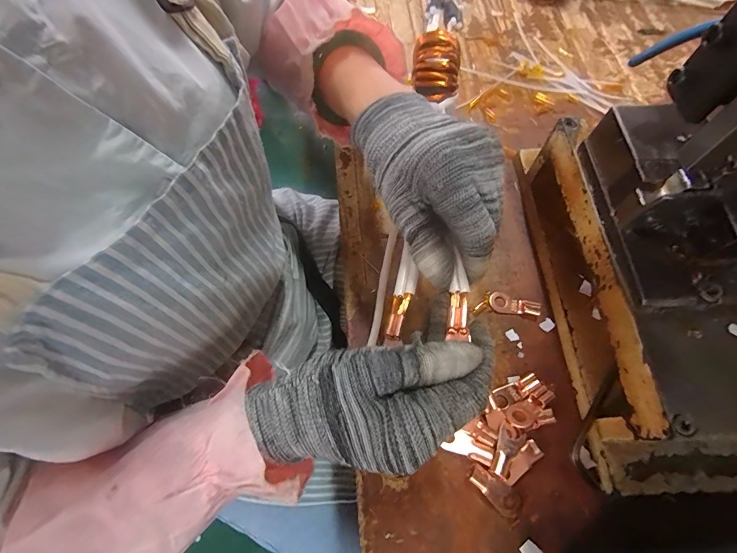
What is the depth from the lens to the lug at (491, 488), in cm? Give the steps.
Opposite edges: (473, 465), (518, 514)
Actual size parallel to the image plane ~ 4.6 cm
Size in the image = sqrt((518 - 473)**2 + (514 - 465)**2) = 67 px
Focal length ~ 350 px
Depth = focal length * actual size / size in the image = 350 * 4.6 / 67 = 24.0 cm
